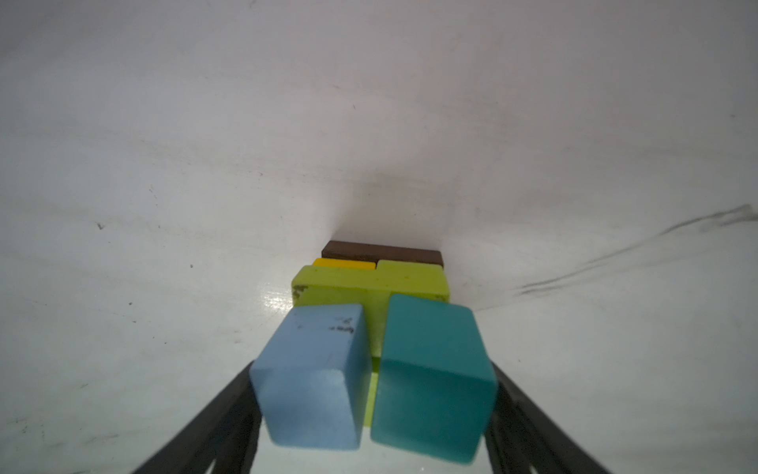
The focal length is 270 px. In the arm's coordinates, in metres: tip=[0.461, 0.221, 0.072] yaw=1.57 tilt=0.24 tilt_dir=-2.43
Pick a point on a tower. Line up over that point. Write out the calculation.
Tower: pixel (370, 283)
Spot straight below the gripper: (367, 376)
Gap right in the image ~ -0.001 m
Gap up in the image ~ 0.026 m
Image right, in the arm's axes = (cos(yaw), sin(yaw)) = (cos(1.57), sin(1.57)) = (0.001, 1.000)
Image up, in the arm's axes = (-sin(yaw), cos(yaw)) = (-1.000, 0.001)
Move = gap right * image right + gap up * image up = -0.001 * (0.001, 1.000) + 0.026 * (-1.000, 0.001) = (-0.026, -0.001) m
Target = tip + move = (0.461, 0.221) + (-0.026, -0.001) = (0.435, 0.220) m
Distance to move = sqrt((-0.026)**2 + (-0.001)**2) = 0.026 m
Lined up before the move (within 0.02 m)? 0.026 >= 0.02, so no
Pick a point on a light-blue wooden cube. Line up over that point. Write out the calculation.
Light-blue wooden cube: pixel (312, 381)
Spot straight below the gripper: (367, 376)
Gap right in the image ~ -0.013 m
Gap up in the image ~ 0.015 m
Image right, in the arm's axes = (cos(yaw), sin(yaw)) = (cos(1.57), sin(1.57)) = (0.001, 1.000)
Image up, in the arm's axes = (-sin(yaw), cos(yaw)) = (-1.000, 0.001)
Move = gap right * image right + gap up * image up = -0.013 * (0.001, 1.000) + 0.015 * (-1.000, 0.001) = (-0.015, -0.013) m
Target = tip + move = (0.461, 0.221) + (-0.015, -0.013) = (0.446, 0.208) m
Distance to move = sqrt((-0.015)**2 + (-0.013)**2) = 0.01985 m
Lined up before the move (within 0.02 m)? 0.01985 < 0.02, so yes
